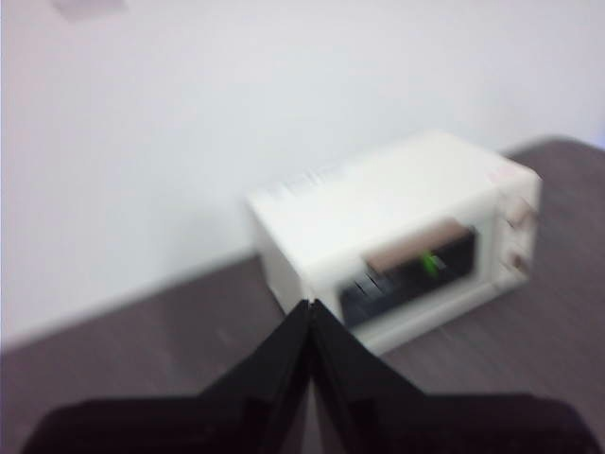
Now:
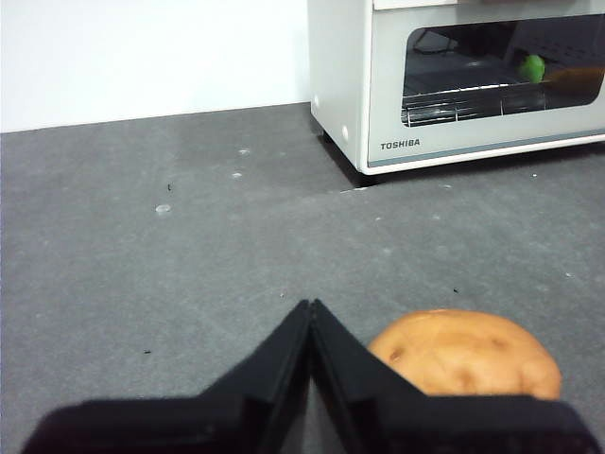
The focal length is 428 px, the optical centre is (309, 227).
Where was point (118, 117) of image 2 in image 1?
[105, 305]
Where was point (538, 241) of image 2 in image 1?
hidden
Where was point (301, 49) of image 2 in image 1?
[247, 216]
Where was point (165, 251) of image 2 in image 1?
out of view
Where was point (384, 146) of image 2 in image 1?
hidden
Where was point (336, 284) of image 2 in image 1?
out of view
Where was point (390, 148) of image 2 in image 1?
hidden
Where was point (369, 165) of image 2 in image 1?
hidden
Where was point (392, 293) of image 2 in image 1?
out of view
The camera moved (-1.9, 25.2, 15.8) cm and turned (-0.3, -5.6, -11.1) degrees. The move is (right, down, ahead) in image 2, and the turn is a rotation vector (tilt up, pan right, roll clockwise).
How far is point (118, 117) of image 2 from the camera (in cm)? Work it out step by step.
In image 1: (105, 305)
Lens distortion: small
Corrected for the turn = (105, 305) rotated by (0.3, 5.6, 11.1) degrees = (144, 264)
Parallax in y = 264 - 117 = 147 px
Pixels from centre = 264 - 227 = 37 px
Depth = (focal length · move down - pixels from centre · move ahead) / parallax = (428 · 25.2 - 37 · 15.8) / 147 = (10785.6 - 584.6) / 147 = 10201 / 147 = 69.4 cm
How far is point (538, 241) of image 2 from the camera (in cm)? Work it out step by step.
In image 1: hidden, so can't triangulate
Depth by eye ≈ 36.2 cm
